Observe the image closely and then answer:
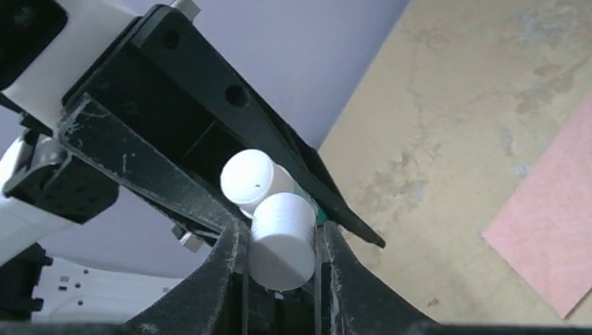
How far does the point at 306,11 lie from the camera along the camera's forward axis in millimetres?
720

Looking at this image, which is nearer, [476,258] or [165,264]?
[476,258]

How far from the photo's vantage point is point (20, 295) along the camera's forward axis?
485 mm

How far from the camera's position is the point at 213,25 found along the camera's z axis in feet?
2.282

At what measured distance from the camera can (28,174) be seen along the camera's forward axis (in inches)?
12.43

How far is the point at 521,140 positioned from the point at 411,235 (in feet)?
0.522

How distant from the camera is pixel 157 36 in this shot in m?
0.190

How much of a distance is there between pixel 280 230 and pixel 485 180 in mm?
421

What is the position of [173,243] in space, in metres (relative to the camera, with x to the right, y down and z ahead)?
(-0.217, 0.134, 0.892)

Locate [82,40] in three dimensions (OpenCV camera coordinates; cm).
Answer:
(-8.5, -5.1, 20.1)

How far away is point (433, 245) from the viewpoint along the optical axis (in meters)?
0.533

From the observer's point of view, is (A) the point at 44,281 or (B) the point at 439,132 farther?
(B) the point at 439,132

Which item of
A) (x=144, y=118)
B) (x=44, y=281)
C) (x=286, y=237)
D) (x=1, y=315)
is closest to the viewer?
(x=286, y=237)

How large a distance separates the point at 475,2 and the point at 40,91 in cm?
51.8

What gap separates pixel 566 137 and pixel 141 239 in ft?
2.236

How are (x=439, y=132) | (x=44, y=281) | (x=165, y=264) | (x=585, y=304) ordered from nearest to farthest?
(x=585, y=304), (x=44, y=281), (x=439, y=132), (x=165, y=264)

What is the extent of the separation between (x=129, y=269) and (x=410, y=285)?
21.82 inches

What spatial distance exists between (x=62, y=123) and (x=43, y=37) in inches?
1.33

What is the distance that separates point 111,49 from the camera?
20.7 centimetres

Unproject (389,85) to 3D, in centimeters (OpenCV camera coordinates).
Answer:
(12.5, -11.0, 68.6)

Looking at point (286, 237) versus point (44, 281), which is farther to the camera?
point (44, 281)

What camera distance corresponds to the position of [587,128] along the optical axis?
42.1cm

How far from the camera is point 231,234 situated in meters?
0.132
